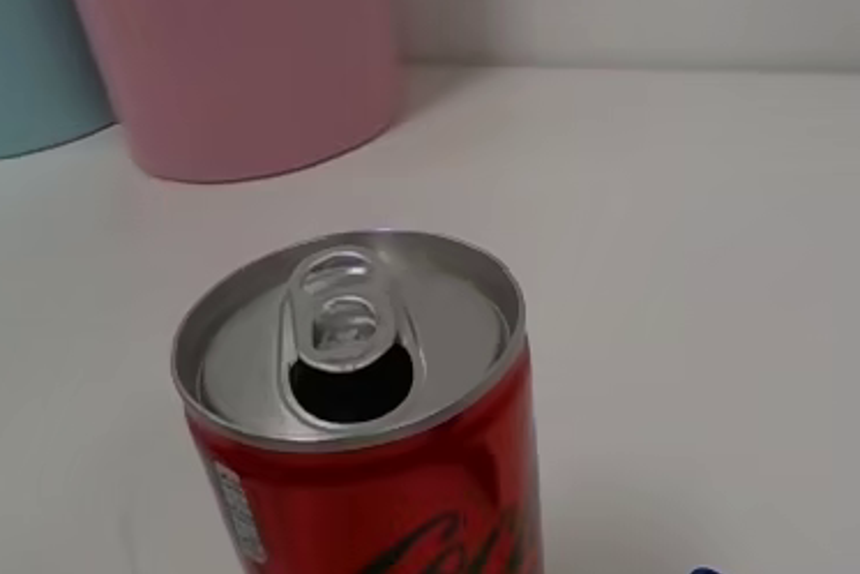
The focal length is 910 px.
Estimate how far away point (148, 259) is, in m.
0.380
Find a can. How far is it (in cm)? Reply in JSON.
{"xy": [376, 517], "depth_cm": 12.1}
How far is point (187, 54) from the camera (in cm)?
39.5
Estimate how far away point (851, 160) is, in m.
0.354
